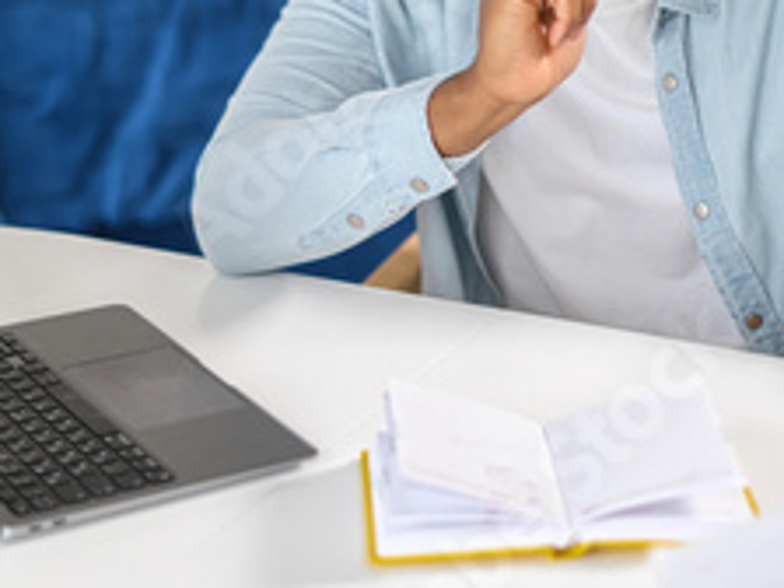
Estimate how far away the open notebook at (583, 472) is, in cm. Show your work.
Opposite edges: (363, 477), (742, 472)
Actual size ~ 20.4 cm
Size in pixels = sqrt((742 - 363)**2 + (477 - 472)**2) = 379 px
Focal length ~ 2070 px
Distance = focal length * actual size / size in pixels = 2070 * 20.4 / 379 = 111.4 cm
